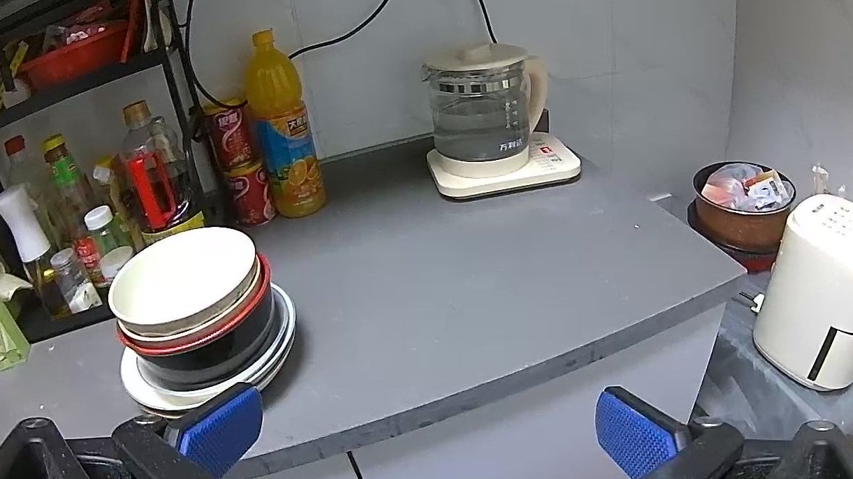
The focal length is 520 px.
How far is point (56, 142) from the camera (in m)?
0.549
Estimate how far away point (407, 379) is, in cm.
48.6
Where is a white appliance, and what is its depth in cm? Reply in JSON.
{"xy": [821, 318], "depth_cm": 58.8}
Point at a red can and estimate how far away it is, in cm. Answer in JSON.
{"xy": [251, 191], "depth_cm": 74.9}
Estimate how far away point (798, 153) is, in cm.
91.4
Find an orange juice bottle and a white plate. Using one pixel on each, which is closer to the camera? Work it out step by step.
Orange juice bottle: at (274, 91), depth ≈ 67.4 cm
White plate: at (158, 399), depth ≈ 43.4 cm
Depths: 43.4 < 67.4
Closer to the camera: white plate
